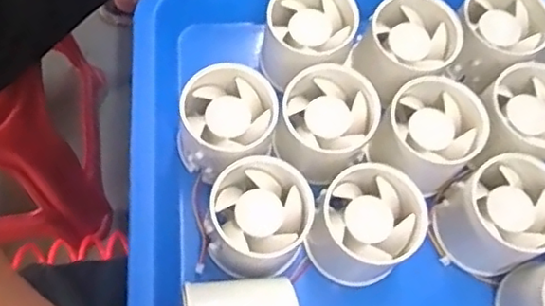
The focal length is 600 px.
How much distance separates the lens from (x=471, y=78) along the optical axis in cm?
37.1

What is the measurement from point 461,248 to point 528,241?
0.04m

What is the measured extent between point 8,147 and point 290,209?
0.51m

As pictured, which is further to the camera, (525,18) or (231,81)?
(525,18)

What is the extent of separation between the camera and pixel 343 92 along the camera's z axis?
334 mm

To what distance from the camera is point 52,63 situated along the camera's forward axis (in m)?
1.20

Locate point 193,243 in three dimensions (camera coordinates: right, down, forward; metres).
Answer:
(-0.044, 0.049, 0.334)

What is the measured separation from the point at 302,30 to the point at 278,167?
0.304 ft

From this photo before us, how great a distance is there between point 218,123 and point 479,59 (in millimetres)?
157

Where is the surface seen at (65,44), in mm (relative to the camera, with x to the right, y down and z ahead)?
(-367, -194, 1042)

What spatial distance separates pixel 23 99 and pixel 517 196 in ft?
1.89

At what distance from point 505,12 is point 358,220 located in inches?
6.35

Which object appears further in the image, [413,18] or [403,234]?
[413,18]

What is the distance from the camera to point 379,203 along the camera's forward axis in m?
0.32

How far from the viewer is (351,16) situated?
34.6 centimetres

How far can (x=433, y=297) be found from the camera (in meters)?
0.37

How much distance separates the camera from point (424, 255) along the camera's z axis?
0.38 metres

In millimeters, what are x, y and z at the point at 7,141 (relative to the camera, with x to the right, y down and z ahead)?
(-316, -14, 700)

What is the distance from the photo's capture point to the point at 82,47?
1031mm

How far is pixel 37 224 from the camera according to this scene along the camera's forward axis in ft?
3.06

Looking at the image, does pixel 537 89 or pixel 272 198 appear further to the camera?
pixel 537 89
